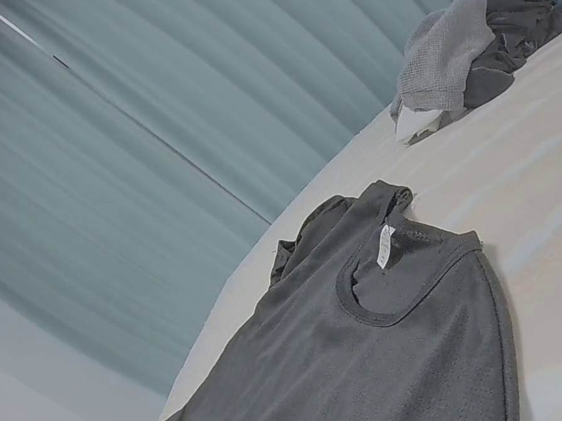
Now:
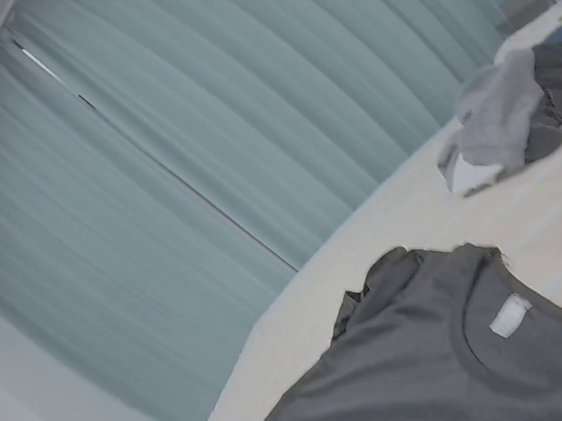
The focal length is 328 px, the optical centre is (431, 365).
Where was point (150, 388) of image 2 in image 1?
[127, 346]
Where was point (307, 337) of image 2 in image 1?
[257, 288]
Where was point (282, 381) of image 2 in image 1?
[231, 333]
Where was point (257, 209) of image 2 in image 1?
[231, 162]
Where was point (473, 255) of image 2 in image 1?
[386, 195]
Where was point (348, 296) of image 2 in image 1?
[282, 246]
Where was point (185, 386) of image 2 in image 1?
[161, 343]
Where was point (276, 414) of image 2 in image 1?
[218, 364]
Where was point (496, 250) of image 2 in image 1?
[407, 190]
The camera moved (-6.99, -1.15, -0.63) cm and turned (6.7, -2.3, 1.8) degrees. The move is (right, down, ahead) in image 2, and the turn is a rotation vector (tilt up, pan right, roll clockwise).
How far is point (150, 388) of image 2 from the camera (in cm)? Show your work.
In image 1: (127, 346)
Lens distortion: too large to triangulate
Depth ~ 179.6 cm
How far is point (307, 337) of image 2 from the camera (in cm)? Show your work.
In image 1: (257, 288)
Lens distortion: too large to triangulate
Depth ~ 58.5 cm
